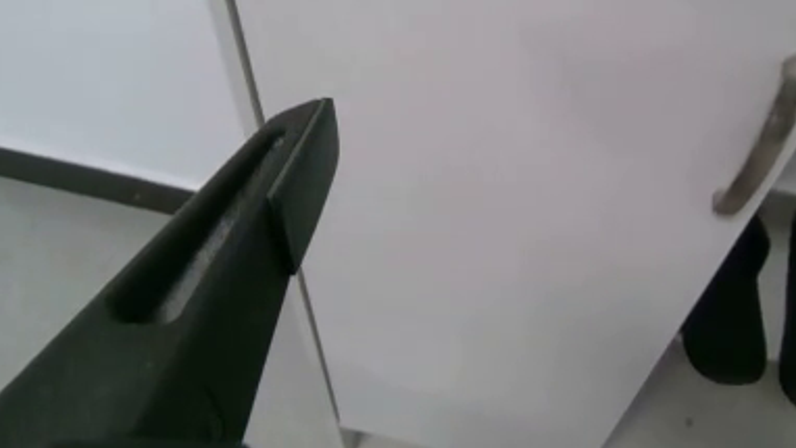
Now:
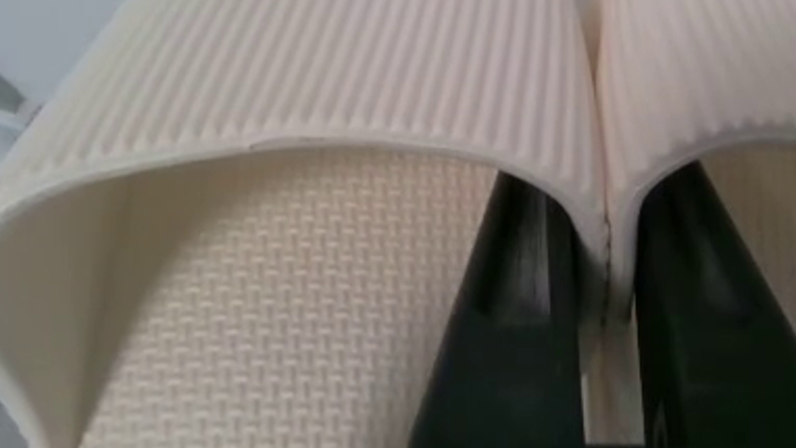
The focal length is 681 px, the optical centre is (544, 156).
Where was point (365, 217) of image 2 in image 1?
out of view
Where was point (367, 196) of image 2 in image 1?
out of view
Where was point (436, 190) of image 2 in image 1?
out of view
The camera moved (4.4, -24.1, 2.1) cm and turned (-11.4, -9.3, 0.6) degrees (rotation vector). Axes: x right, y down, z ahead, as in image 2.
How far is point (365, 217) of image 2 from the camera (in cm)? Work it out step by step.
Same point in image 1: out of view, so can't triangulate
Estimated depth ≈ 24.1 cm
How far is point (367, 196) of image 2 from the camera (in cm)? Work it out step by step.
Same point in image 1: out of view, so can't triangulate
Estimated depth ≈ 24.5 cm
